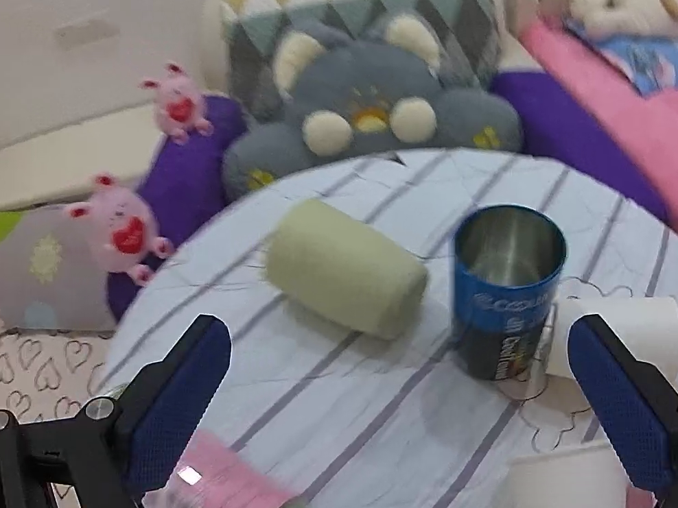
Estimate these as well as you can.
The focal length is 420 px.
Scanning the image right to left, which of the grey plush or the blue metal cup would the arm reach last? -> The grey plush
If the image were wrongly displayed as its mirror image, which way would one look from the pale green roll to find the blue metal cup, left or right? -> Left
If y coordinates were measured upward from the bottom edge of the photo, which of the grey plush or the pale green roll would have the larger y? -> The grey plush
